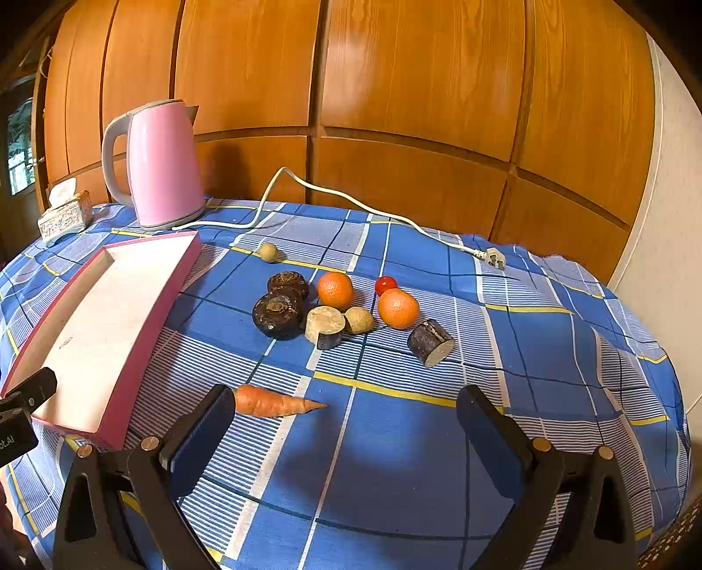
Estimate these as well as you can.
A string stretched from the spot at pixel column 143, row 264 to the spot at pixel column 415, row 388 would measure 38.2 cm.
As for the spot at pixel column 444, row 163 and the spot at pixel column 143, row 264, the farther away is the spot at pixel column 444, row 163.
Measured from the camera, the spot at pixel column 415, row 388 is 20.7 cm away.
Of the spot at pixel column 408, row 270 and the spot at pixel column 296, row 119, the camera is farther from the spot at pixel column 296, row 119.
